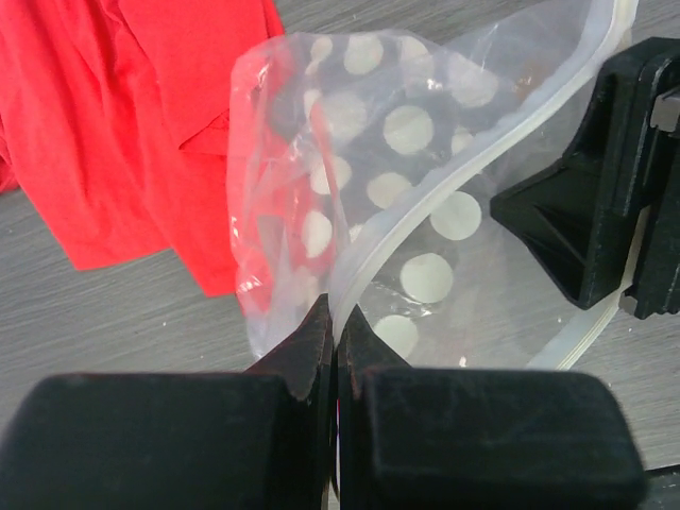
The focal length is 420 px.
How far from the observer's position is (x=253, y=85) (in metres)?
0.33

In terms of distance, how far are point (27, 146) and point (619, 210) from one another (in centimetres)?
41.6

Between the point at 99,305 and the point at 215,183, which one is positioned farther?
the point at 99,305

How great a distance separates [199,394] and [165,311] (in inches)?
14.64

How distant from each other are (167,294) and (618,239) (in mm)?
341

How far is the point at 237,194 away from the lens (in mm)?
327

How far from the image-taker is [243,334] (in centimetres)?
36.1

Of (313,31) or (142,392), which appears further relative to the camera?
(313,31)

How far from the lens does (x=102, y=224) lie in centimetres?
36.5

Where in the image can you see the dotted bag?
[372,191]

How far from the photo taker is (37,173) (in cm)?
34.7

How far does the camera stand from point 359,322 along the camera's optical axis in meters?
0.12

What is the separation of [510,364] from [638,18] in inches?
10.45

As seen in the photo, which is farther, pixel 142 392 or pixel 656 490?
pixel 656 490

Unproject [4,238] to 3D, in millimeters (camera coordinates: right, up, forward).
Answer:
(-324, 17, 398)

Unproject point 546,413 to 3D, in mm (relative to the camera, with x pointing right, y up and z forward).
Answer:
(16, -12, 33)

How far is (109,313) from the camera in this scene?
15.12 inches

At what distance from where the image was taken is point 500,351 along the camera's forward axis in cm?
32.5
